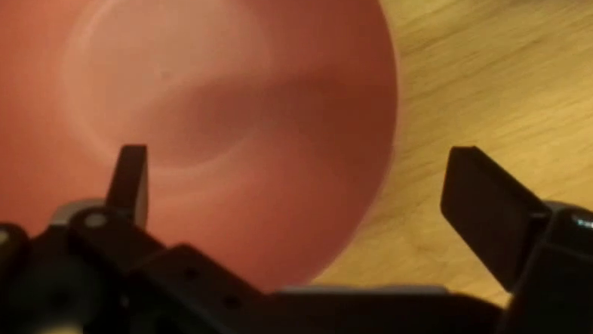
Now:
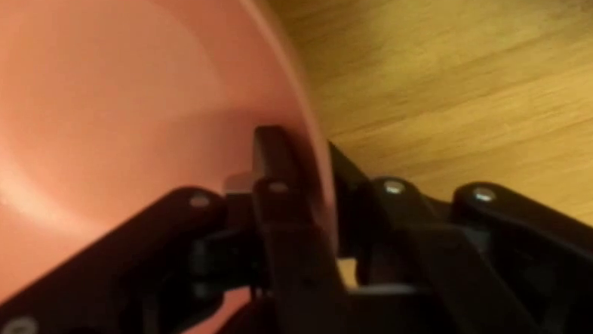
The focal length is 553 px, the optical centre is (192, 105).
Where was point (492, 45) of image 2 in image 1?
[422, 9]
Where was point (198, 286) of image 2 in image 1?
on the gripper
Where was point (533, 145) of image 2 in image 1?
[461, 84]
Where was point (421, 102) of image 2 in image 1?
hidden
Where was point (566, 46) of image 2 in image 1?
[474, 6]
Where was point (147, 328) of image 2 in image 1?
on the gripper
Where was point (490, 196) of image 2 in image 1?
on the gripper
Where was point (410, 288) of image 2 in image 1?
on the gripper
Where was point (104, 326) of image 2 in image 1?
on the gripper
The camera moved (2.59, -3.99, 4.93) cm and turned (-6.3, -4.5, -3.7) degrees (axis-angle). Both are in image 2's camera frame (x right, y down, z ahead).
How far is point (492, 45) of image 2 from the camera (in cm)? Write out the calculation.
Match in image 1: (422, 9)
Lens distortion: small
With the camera's turn undone = (422, 9) rotated by (6.3, 4.5, 3.7) degrees = (490, -42)
Shift in y = -42 - 45 = -87 px
Pixels from centre = -42 - 105 = -147 px
Depth = (focal length × move down - pixels from centre × move ahead) / shift = (553 × (-3.99) - (-147) × 4.93) / (-87) = (-2206.47 - (-724.71)) / (-87) = -1481.76 / (-87) = 17.0 cm
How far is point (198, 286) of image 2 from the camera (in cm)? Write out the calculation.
Match in image 1: it moves with the camera, so can't triangulate
Estimated depth ≈ 12.2 cm
